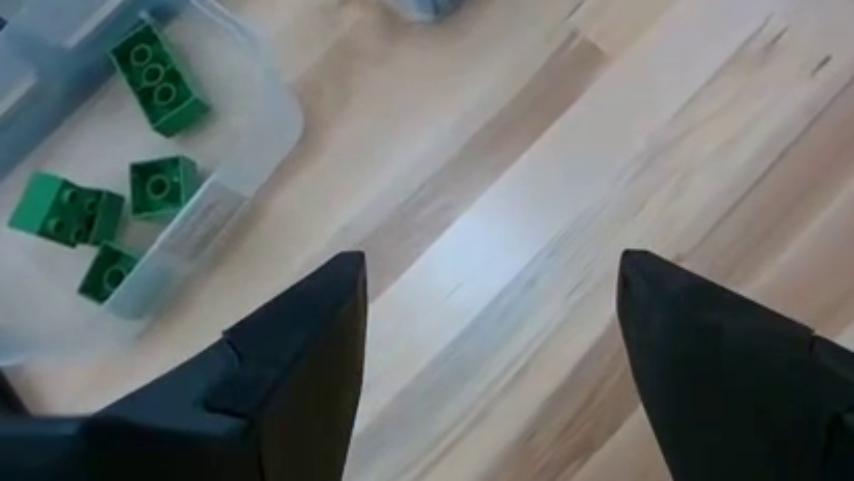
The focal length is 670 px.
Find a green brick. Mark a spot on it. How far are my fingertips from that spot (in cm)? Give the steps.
Where the fingertips would meet: at (491, 285), depth ≈ 11.0 cm
Green brick: at (148, 67), depth ≈ 39.7 cm
Forward = object depth − fingertip depth = 39.7 − 11.0 = 28.7 cm
Right of the fingertips ≈ -17.7 cm
Down from the fingertips ≈ -7.9 cm
Total distance = √(forward² + right² + down²) = √(28.7² + (-17.7)² + (-7.9)²) = 34.6 cm
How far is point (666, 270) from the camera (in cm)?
9.7
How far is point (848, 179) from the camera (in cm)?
34.1
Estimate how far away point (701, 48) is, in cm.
37.2
